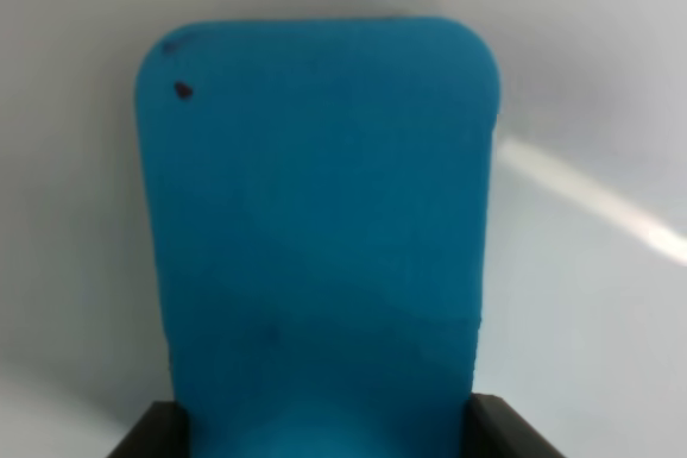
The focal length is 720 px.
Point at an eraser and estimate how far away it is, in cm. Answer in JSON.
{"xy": [319, 238], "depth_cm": 10.8}
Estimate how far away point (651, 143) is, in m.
0.121
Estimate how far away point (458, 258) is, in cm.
11.1
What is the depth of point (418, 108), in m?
0.104
